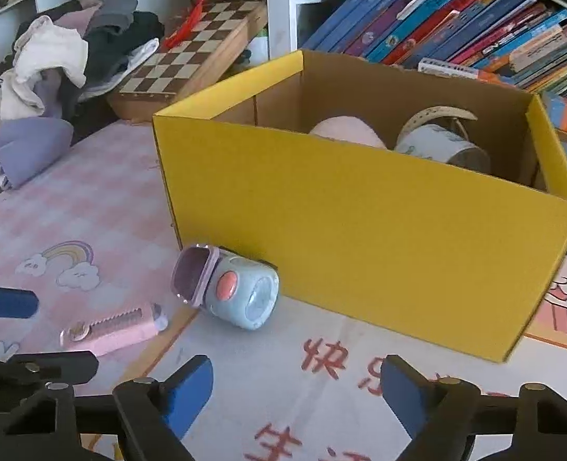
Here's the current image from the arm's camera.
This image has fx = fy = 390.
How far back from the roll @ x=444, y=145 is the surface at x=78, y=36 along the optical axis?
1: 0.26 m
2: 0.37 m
1
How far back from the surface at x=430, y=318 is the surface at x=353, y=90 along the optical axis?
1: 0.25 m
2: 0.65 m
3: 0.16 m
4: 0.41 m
3
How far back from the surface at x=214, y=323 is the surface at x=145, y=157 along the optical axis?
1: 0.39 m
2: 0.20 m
2
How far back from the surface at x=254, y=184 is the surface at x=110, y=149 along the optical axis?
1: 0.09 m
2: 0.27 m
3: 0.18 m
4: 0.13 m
2
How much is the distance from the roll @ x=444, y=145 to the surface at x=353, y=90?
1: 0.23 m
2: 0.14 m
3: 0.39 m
2
